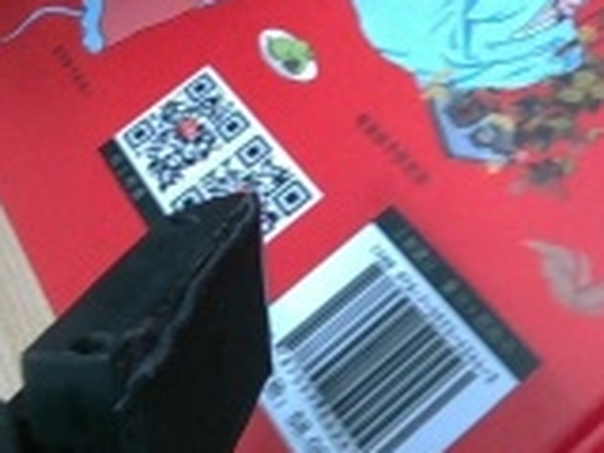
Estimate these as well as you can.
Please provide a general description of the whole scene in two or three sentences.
The photo is a blurry close view of a red printed cover, apparently that of a book, bearing colourful illustrations, small lines of text, QR codes and a barcode. A black gripper part extends from the lower left and partly covers the printed codes. A light tan surface is visible at the left edge.
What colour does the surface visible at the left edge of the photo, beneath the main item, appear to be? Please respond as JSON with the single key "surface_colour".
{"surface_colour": "light tan"}
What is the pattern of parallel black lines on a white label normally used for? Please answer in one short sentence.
It is a barcode, which is normally scanned to identify a product.
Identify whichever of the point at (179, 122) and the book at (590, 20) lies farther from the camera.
the point at (179, 122)
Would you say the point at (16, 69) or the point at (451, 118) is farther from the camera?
the point at (16, 69)
